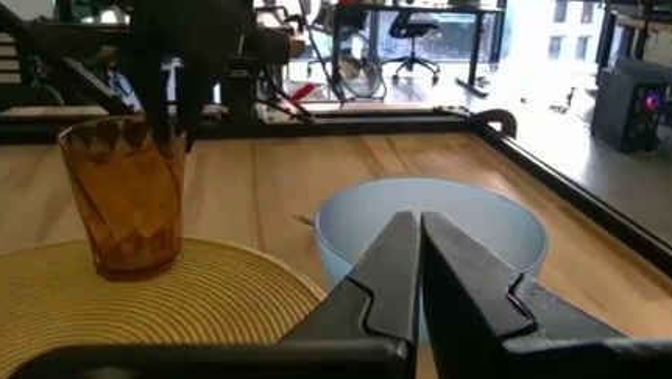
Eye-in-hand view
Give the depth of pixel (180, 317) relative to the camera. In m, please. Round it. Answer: roughly 0.4m
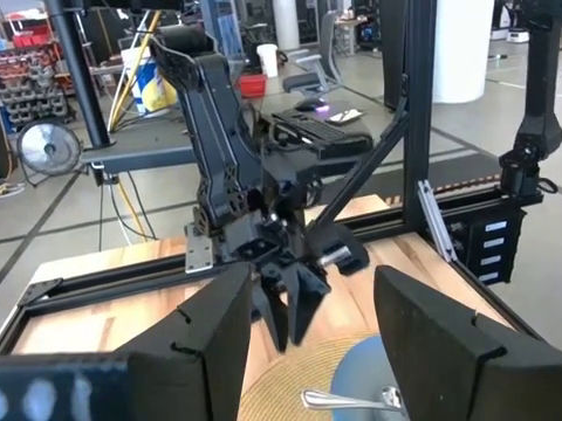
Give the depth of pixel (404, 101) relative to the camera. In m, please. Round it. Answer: roughly 0.6m
